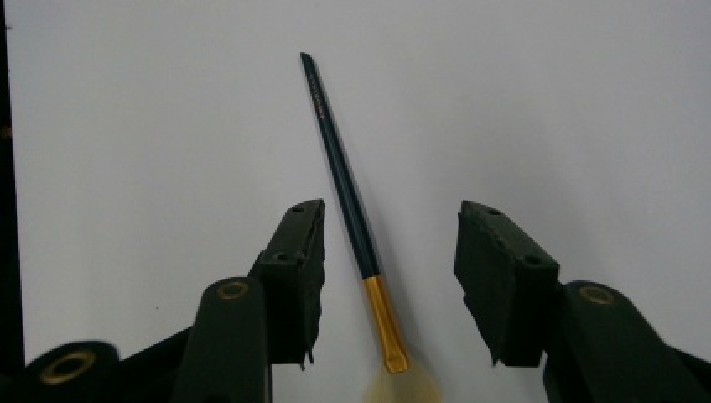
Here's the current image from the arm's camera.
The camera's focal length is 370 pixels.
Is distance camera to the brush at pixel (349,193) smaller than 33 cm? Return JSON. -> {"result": true}
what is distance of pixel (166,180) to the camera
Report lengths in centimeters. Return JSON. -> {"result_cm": 16.3}
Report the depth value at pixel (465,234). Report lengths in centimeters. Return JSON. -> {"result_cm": 9.4}
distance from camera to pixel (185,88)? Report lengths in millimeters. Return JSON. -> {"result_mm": 176}
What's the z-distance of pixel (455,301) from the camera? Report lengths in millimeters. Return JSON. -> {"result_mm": 147}
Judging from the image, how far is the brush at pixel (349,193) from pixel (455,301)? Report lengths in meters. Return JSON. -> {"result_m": 0.062}
